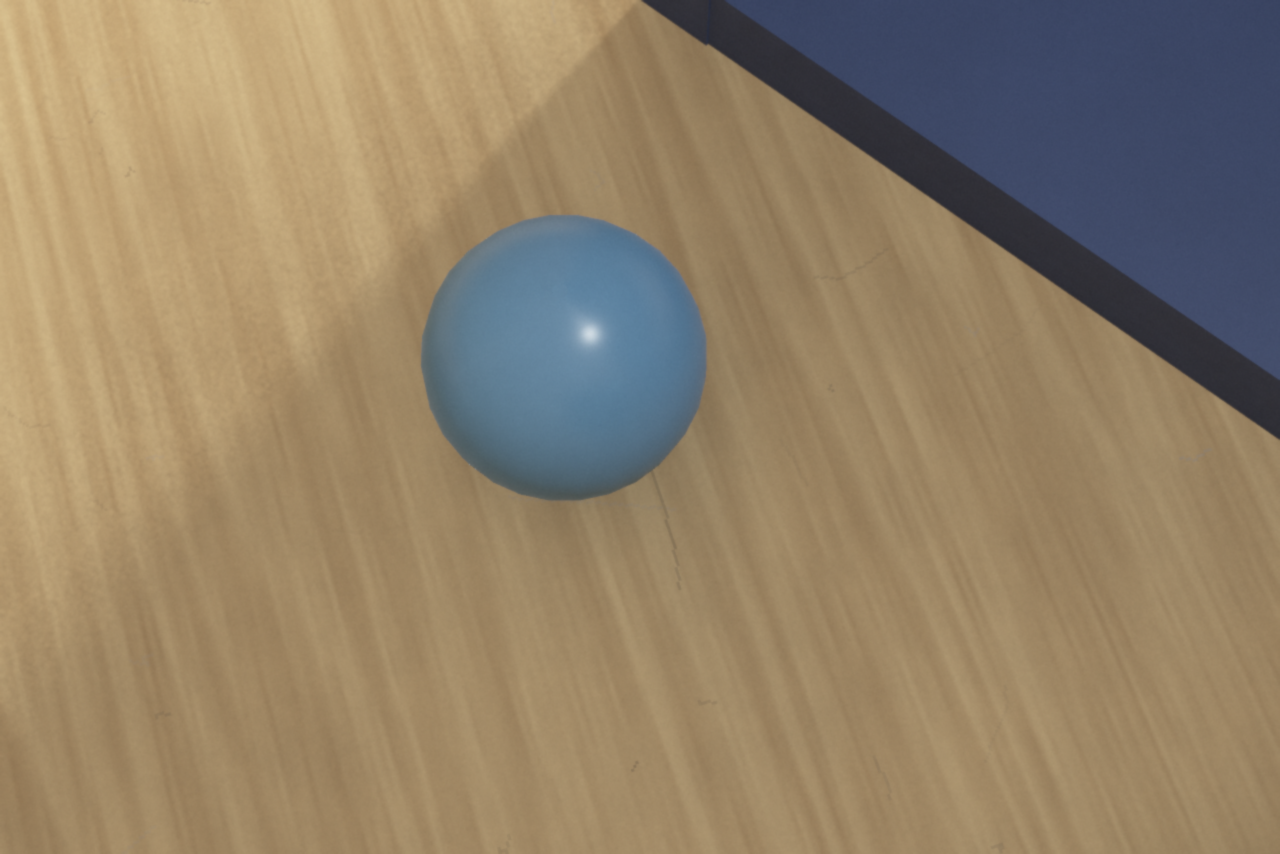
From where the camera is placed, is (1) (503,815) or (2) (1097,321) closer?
(1) (503,815)

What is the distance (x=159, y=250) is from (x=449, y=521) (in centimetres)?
6.9

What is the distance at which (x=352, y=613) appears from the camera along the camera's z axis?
312mm

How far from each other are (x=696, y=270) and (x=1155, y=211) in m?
0.074

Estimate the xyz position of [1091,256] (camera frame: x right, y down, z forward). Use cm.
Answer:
(7.1, -2.7, 32.2)

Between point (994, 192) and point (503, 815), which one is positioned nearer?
point (503, 815)

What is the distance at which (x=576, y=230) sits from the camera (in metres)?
0.295

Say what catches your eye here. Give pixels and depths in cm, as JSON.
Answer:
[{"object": "ball", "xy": [564, 357], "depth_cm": 28.5}]

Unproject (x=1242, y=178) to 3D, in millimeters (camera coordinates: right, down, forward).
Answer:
(96, -40, 327)

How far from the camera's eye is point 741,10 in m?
0.340

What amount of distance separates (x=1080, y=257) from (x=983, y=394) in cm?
2.7

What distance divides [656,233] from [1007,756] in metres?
0.103

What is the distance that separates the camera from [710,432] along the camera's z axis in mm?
325

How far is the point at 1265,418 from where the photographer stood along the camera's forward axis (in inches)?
12.72

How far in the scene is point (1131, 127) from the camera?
33.1 cm

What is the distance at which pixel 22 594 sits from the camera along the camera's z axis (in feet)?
1.028

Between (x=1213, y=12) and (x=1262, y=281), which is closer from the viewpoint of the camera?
(x=1262, y=281)

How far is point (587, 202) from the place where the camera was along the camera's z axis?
34.2cm
